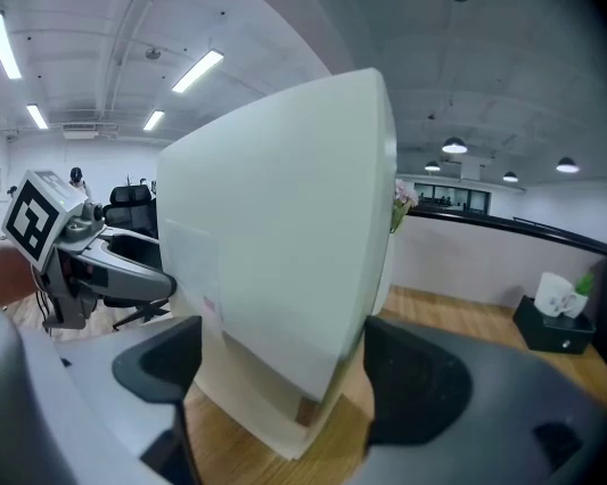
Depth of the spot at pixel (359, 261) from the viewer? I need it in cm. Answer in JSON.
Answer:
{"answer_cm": 4.8}
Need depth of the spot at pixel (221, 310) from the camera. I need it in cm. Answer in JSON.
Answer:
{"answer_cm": 8.6}
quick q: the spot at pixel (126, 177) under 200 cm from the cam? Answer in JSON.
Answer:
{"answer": false}
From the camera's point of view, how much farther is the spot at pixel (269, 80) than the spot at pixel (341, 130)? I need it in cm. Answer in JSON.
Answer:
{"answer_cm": 260.1}
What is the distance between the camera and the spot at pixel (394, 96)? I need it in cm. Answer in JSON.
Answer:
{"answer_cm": 260.6}
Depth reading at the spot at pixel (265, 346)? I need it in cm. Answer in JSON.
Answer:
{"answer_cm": 7.3}
